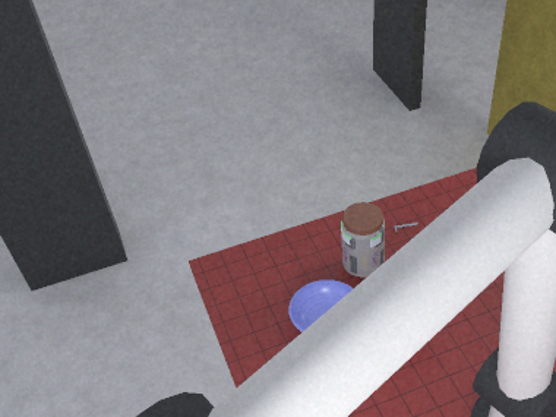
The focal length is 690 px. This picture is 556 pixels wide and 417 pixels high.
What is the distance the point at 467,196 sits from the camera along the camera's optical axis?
1.765 ft

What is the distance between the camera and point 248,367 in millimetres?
1082

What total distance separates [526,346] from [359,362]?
34.4cm

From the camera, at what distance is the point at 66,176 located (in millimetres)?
2118

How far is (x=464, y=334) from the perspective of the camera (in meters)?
1.085

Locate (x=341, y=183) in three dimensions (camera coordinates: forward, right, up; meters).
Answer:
(2.604, 0.246, 0.093)

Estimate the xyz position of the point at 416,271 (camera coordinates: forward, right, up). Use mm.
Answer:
(495, 102, -46)

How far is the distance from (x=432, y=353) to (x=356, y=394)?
634 millimetres

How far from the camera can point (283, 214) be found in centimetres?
251.1

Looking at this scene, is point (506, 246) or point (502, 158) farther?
point (502, 158)

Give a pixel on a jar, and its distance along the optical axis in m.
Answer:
(363, 239), 1.125 m

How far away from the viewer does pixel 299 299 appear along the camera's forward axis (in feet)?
3.759

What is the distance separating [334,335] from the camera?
0.474m

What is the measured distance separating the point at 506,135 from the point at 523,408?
1.394ft

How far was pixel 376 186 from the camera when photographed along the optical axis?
2573 mm

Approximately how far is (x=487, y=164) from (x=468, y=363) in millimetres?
561
